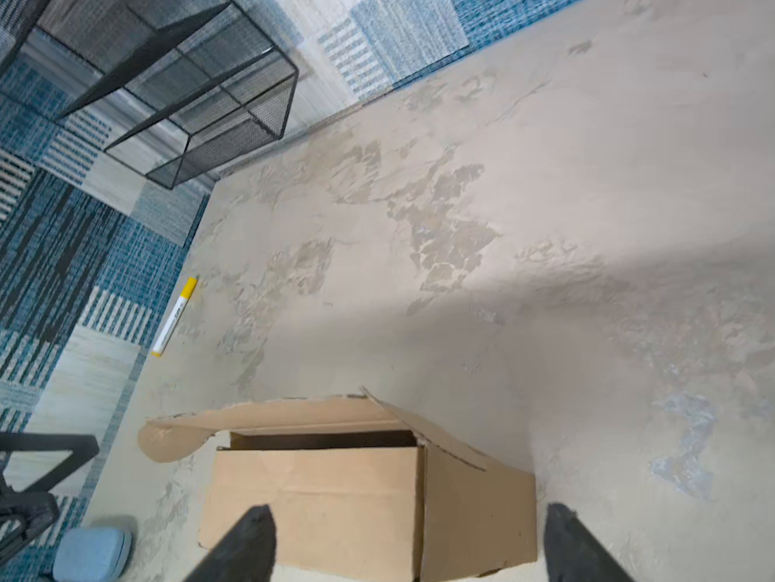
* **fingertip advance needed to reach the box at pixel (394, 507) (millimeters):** 53
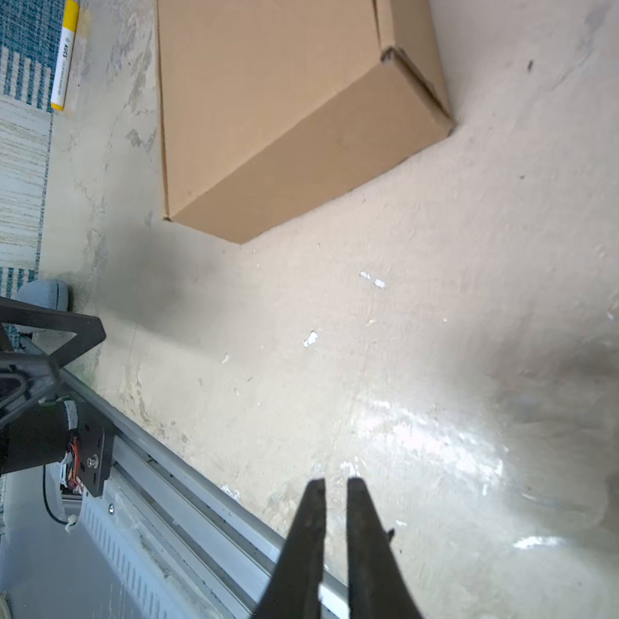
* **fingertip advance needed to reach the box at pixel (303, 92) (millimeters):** 95
